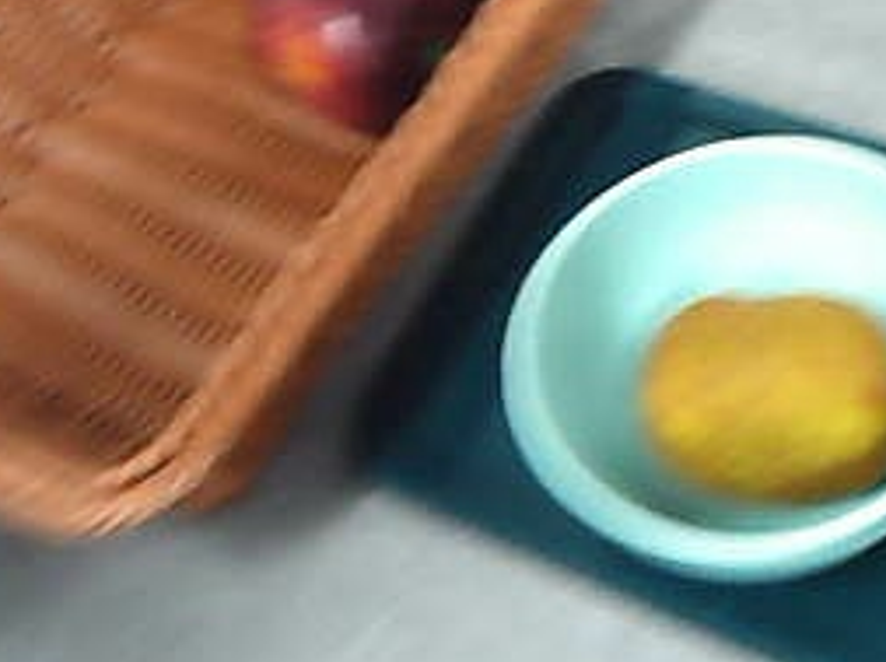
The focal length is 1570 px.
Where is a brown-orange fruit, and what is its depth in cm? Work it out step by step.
Position in the image: (775, 390)
Opposite edges: (777, 295), (777, 502)
Size in the image = 502 - 295 = 207 px
Actual size ~ 5.4 cm
Distance = focal length * actual size / size in the image = 1570 * 5.4 / 207 = 41.0 cm
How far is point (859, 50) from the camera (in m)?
0.503
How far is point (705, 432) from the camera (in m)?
0.402
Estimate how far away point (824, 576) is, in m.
0.419
